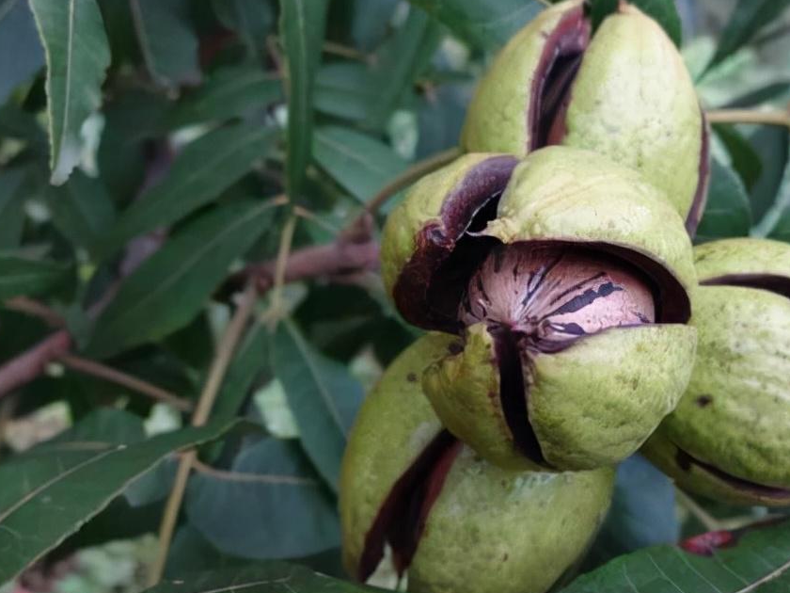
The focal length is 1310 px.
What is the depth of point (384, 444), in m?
0.16
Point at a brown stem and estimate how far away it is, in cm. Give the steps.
Pixel: (123, 380)
Edges: (59, 356), (189, 406)
Size in pixels = √((189 - 59)² + (406 - 356)²) = 139 px
True size ≈ 2.5 cm
Depth = focal length × true size / size in pixels = 1310 × 2.5 / 139 = 23.6 cm
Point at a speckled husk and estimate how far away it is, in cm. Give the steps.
Pixel: (583, 369)
Edges: (485, 156), (612, 462)
Size in pixels = √((612 - 485)² + (462 - 156)²) = 331 px
True size ≈ 3.7 cm
Depth = focal length × true size / size in pixels = 1310 × 3.7 / 331 = 14.6 cm
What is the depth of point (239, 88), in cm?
24.2
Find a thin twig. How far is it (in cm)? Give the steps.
Pixel: (200, 421)
Edges: (149, 584), (249, 281)
Size in pixels = √((249 - 149)² + (584 - 281)²) = 319 px
True size ≈ 5.3 cm
Depth = focal length × true size / size in pixels = 1310 × 5.3 / 319 = 21.8 cm
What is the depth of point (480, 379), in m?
0.14
